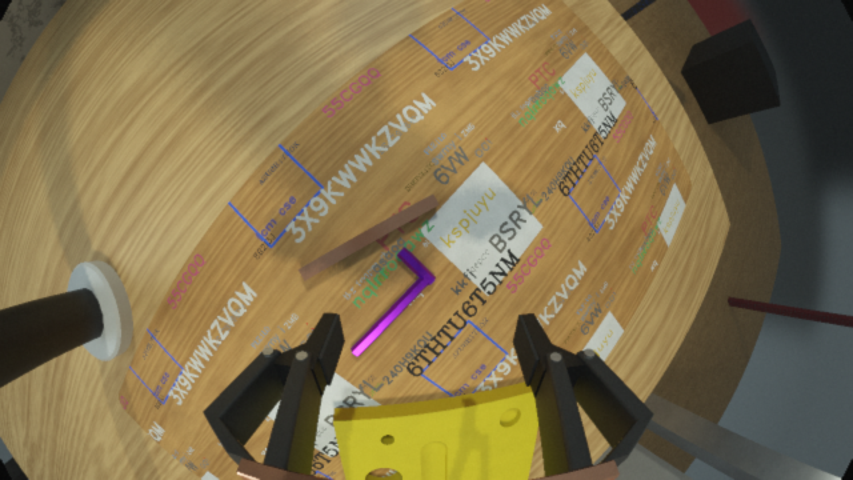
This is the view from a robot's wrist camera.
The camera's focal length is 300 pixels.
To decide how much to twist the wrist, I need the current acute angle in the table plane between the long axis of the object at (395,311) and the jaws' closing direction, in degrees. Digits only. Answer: 46
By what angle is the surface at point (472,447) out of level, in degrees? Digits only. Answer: 0
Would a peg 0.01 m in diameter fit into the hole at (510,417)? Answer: Yes
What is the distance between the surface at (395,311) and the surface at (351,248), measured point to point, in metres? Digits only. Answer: 0.05
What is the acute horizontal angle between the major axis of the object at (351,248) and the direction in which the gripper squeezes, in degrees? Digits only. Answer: 29
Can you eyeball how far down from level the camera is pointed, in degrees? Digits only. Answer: 78
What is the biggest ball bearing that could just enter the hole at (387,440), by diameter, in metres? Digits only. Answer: 0.01
